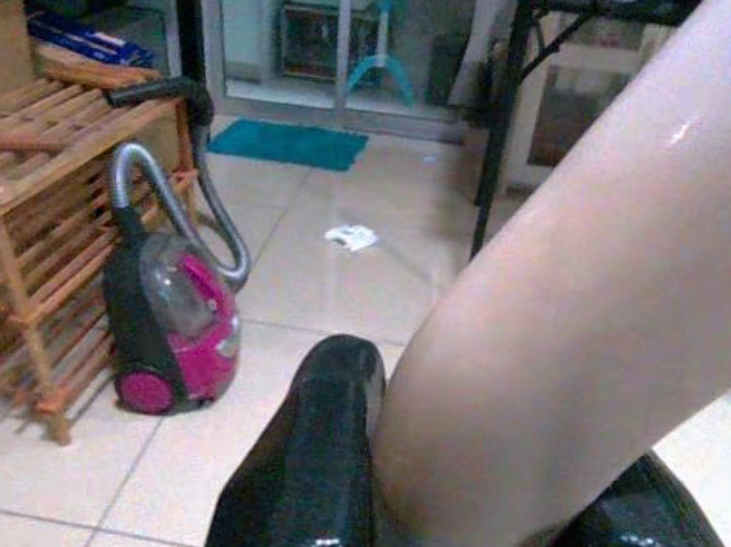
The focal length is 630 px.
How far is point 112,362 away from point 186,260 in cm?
28.4

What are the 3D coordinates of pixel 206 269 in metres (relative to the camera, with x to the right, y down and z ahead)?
(-0.286, -0.006, 1.133)

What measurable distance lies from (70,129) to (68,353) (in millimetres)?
383

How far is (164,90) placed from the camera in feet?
4.00

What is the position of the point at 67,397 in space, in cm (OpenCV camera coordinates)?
(-50.8, 21.3, 106.7)

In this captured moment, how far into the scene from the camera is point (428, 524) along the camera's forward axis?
2.49 inches

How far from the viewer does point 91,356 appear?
1153 mm

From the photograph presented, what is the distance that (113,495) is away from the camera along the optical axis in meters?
1.00

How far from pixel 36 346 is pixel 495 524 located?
103.0cm

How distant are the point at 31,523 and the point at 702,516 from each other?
1.11m

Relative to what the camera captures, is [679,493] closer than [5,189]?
Yes

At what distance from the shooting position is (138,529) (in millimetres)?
957

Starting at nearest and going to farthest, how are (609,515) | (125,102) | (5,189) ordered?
1. (609,515)
2. (5,189)
3. (125,102)

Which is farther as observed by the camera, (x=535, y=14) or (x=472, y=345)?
(x=535, y=14)

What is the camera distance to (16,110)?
115.1 cm

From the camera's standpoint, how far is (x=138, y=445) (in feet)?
3.56

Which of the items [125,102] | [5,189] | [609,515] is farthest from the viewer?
[125,102]

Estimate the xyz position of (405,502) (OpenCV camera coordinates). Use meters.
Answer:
(0.004, 0.024, 0.064)

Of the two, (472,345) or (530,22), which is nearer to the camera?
(472,345)

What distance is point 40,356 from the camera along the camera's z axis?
0.97 m

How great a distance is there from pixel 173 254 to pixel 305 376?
42.64 inches

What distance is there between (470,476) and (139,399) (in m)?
1.15

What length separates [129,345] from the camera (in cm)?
108.1
